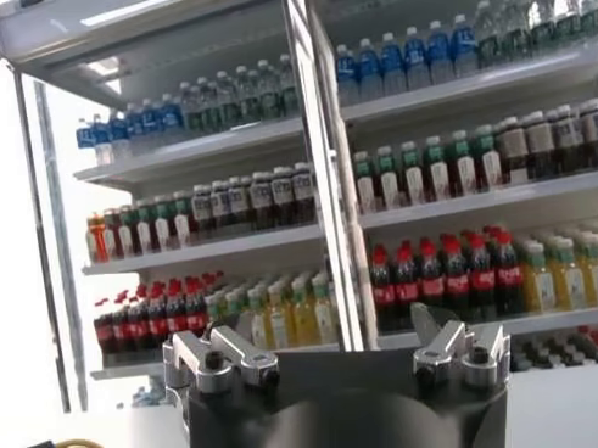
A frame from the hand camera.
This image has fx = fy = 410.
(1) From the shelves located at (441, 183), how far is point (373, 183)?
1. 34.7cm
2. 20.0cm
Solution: 2
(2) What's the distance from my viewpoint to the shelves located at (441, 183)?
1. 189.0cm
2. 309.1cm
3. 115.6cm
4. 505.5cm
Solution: 3
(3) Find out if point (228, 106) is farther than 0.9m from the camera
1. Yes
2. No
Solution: 1
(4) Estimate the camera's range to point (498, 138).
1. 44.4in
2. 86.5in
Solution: 1
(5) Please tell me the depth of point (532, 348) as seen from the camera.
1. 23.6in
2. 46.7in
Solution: 2
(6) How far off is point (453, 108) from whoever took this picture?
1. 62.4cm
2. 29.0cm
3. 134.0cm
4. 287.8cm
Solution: 3
